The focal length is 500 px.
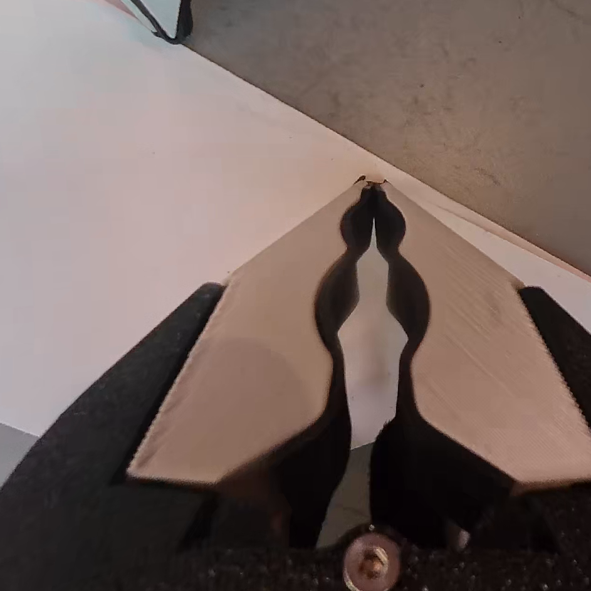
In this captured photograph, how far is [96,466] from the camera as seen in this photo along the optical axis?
0.073 m

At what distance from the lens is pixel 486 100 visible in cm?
14.8

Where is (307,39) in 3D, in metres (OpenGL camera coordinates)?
(0.005, 0.081, -0.152)

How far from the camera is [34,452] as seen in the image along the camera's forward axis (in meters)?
0.077

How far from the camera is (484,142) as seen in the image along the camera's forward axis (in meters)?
0.149

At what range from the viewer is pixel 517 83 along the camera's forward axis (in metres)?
0.148

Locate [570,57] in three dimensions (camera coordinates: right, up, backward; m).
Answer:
(0.092, 0.080, -0.147)

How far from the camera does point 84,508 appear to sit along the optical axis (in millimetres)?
69

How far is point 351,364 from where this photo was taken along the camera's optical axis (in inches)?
5.91

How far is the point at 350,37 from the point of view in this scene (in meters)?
0.151

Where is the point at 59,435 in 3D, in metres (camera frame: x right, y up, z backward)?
(-0.030, -0.018, -0.078)

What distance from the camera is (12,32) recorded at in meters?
0.156
